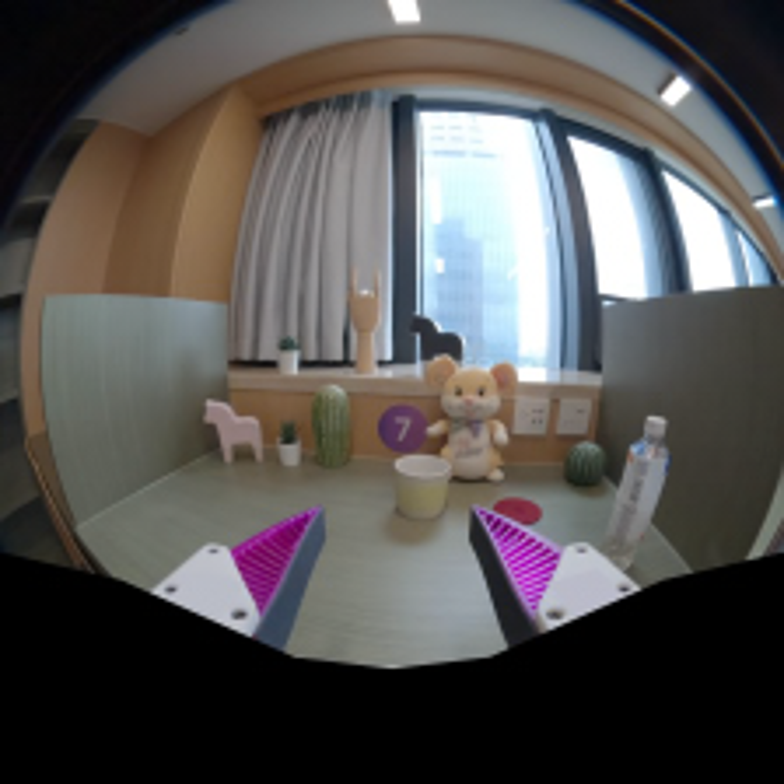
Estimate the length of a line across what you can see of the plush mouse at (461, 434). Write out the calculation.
Actual span ≈ 21.3 cm
Endpoints: (456, 473), (471, 369)
Span in the image = √((471 − 456)² + (473 − 369)²) = 105 px
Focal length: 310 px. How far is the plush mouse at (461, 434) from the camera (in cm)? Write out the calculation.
Distance from the camera = focal length × actual span / span in the image = 310 × 21.3 / 105 = 62.9 cm
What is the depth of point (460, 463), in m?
0.60
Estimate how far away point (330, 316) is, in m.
1.00
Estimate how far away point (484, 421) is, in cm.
60.9
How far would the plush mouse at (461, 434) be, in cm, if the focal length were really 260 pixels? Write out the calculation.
Distance from the camera = focal length × actual span / span in the image = 260 × 21.3 / 105 = 52.7 cm
